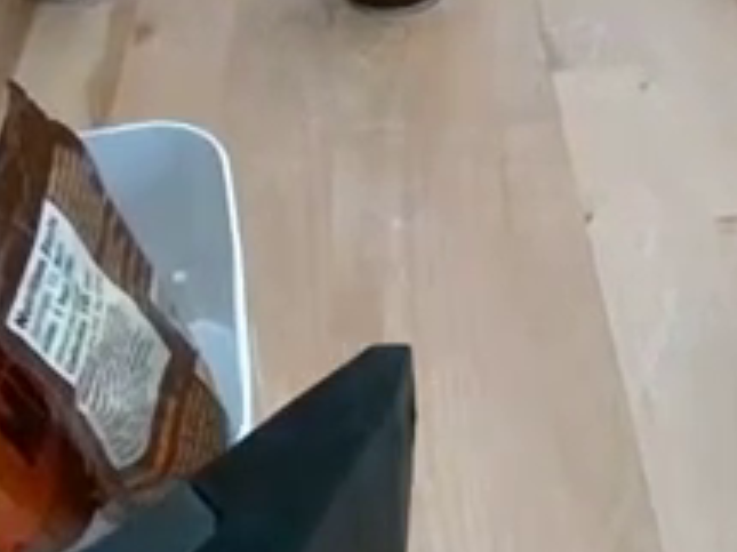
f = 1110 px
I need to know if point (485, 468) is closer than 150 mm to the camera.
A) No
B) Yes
A) No
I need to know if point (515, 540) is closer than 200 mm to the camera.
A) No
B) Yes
A) No
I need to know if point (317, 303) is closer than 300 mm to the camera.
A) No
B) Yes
A) No
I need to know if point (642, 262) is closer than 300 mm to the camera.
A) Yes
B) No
B) No
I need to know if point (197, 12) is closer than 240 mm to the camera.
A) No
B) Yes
A) No
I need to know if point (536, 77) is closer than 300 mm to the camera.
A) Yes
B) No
B) No
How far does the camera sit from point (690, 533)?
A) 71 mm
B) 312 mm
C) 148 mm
B) 312 mm
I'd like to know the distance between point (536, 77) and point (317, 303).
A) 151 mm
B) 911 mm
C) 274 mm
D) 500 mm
A) 151 mm
